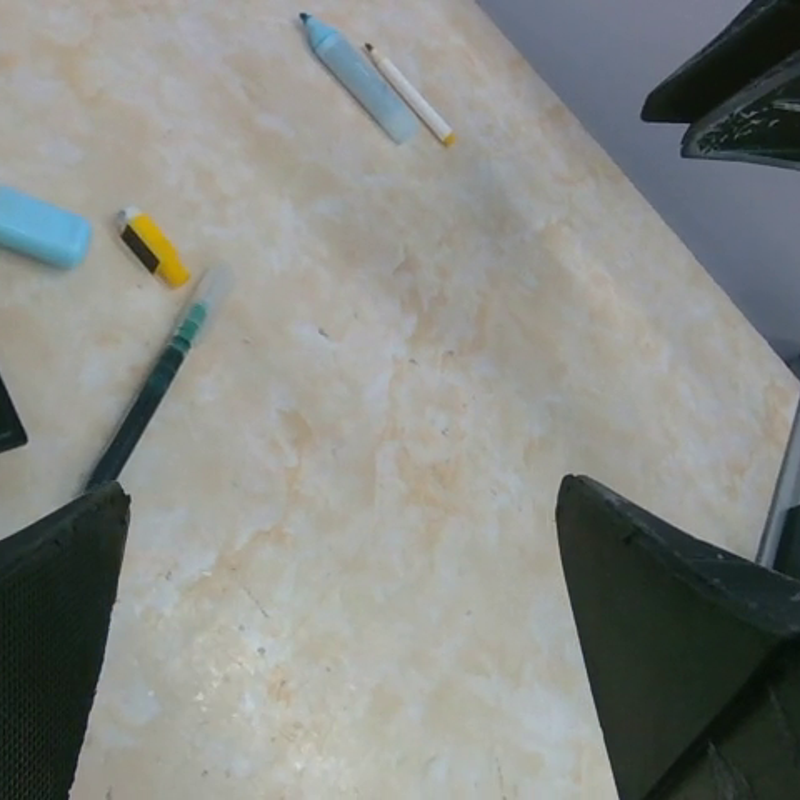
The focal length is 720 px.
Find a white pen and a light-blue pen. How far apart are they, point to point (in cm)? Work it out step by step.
White pen: at (385, 67), depth ~ 48.2 cm
Light-blue pen: at (342, 59), depth ~ 45.0 cm
Gap across the image ~ 3.0 cm
Depth gap = 48.2 - 45.0 = 3.2 cm
Straight-line distance = sqrt(gap across the image**2 + depth gap**2) = sqrt(3.0**2 + 3.2**2) = 4.4 cm
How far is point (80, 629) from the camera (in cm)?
12.0
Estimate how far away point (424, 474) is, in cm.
36.4
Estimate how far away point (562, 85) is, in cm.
64.9
